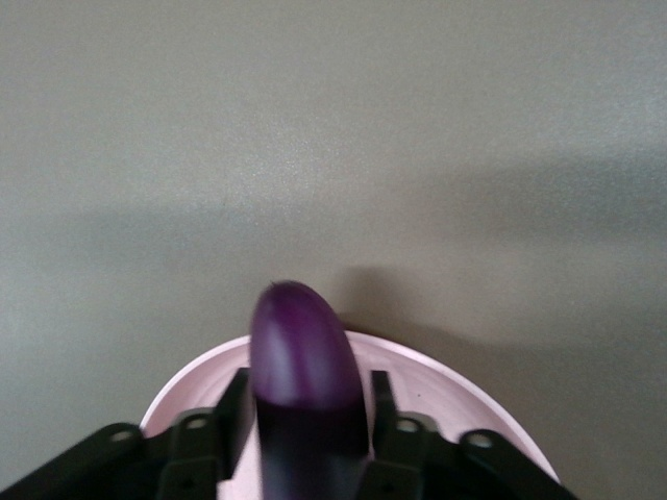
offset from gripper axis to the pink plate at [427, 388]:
Right 4.8 centimetres and up 0.7 centimetres
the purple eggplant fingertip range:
4.7 centimetres
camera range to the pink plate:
16.5 centimetres
